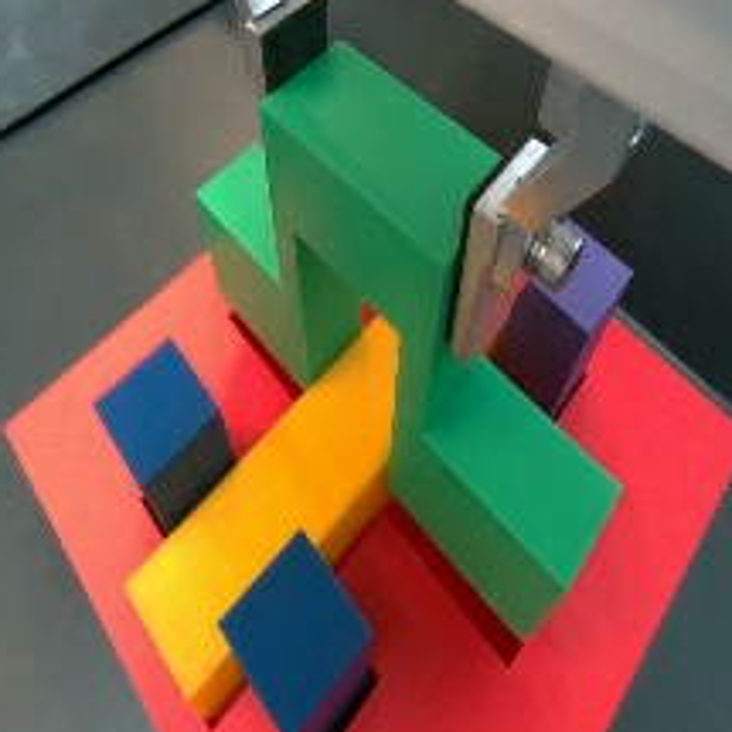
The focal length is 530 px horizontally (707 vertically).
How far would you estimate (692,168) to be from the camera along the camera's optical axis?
10.32 inches

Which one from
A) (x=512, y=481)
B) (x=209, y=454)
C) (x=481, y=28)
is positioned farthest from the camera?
(x=481, y=28)

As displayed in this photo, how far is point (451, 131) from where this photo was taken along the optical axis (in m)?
0.135

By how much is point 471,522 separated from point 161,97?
0.357 meters

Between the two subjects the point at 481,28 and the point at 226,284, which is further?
the point at 481,28

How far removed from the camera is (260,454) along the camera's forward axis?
19.2 centimetres

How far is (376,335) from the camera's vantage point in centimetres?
21.5

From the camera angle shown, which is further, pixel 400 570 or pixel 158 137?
pixel 158 137

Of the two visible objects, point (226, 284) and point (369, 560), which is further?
point (226, 284)

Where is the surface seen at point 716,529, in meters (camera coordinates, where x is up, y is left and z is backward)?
(-0.061, -0.176, -0.271)

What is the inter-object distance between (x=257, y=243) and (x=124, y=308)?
165 millimetres

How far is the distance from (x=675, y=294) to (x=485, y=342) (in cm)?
21.5

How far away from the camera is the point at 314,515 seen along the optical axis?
0.183 metres

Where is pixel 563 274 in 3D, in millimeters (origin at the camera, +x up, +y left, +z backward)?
(14, -40, -107)

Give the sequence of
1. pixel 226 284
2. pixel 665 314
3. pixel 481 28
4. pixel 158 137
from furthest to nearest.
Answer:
1. pixel 158 137
2. pixel 481 28
3. pixel 665 314
4. pixel 226 284

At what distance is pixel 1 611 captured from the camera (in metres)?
0.245

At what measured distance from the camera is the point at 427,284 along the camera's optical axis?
12.3cm

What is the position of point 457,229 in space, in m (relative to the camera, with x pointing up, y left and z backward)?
(0.023, -0.021, -0.119)

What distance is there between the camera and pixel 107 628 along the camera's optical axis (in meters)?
0.193

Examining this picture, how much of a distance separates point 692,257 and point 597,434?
0.110 metres

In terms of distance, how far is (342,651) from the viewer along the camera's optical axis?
140mm

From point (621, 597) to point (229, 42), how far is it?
406mm

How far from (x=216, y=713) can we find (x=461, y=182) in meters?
0.155
